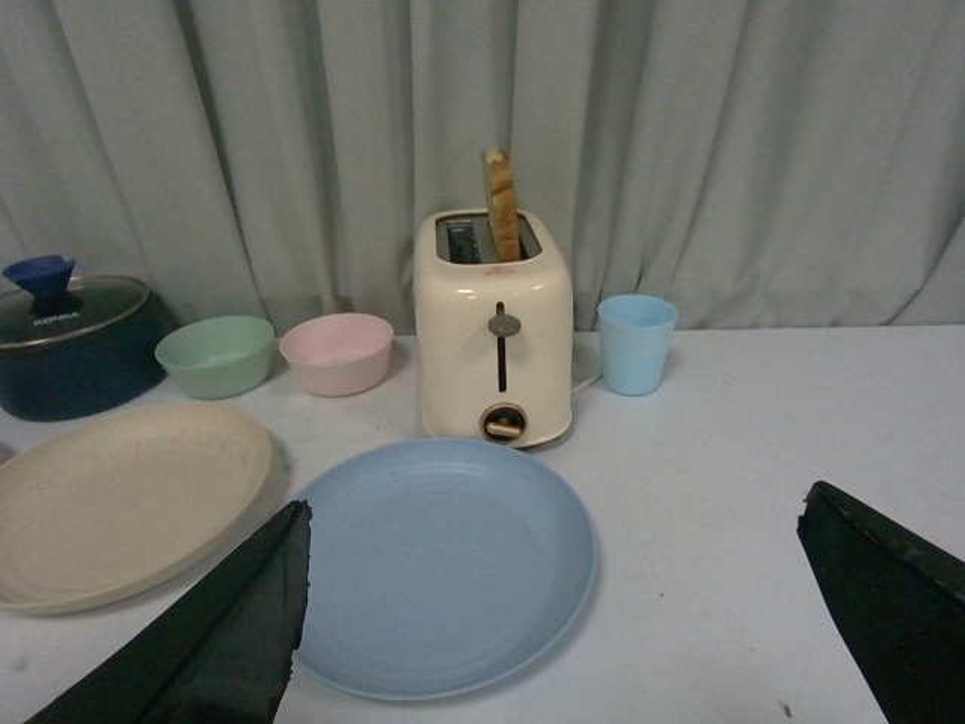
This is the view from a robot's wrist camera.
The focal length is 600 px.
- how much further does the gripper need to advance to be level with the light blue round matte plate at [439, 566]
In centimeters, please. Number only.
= 21.7
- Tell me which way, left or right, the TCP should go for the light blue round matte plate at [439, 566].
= left
